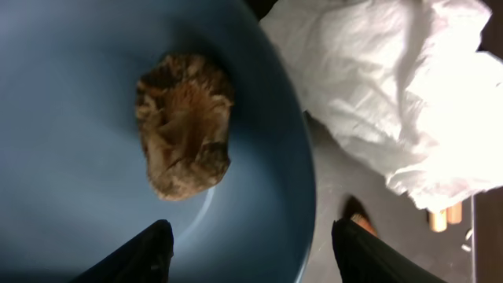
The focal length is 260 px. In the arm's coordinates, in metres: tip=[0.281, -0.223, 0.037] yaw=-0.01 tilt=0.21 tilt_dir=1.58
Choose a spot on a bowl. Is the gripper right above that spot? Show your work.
Bowl: at (81, 46)
Where the gripper would land: (251, 200)
Offset right in the image ≈ -0.079 m
Offset up in the image ≈ 0.069 m
Image right, in the arm's axes = (cos(yaw), sin(yaw)) = (cos(-0.01), sin(-0.01)) = (1.000, -0.010)
Image up, in the arm's axes = (-sin(yaw), cos(yaw)) = (0.010, 1.000)
Move = offset right × image right + offset up × image up = -0.079 × (1.000, -0.010) + 0.069 × (0.010, 1.000) = (-0.078, 0.070) m
Goal = tip + move = (0.281, -0.223) + (-0.078, 0.070) = (0.203, -0.153) m
Length of the move = √((-0.078)² + 0.070²) = 0.105 m
Lined up (within 0.02 m)? 0.105 ≥ 0.02, so no
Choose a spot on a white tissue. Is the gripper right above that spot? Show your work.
White tissue: at (397, 85)
Where the gripper would land: (251, 200)
Offset right in the image ≈ 0.057 m
Offset up in the image ≈ 0.055 m
Image right, in the arm's axes = (cos(yaw), sin(yaw)) = (cos(-0.01), sin(-0.01)) = (1.000, -0.010)
Image up, in the arm's axes = (-sin(yaw), cos(yaw)) = (0.010, 1.000)
Move = offset right × image right + offset up × image up = 0.057 × (1.000, -0.010) + 0.055 × (0.010, 1.000) = (0.058, 0.054) m
Goal = tip + move = (0.281, -0.223) + (0.058, 0.054) = (0.339, -0.169) m
Length of the move = √(0.058² + 0.054²) = 0.079 m
Lined up (within 0.02 m)? 0.079 ≥ 0.02, so no
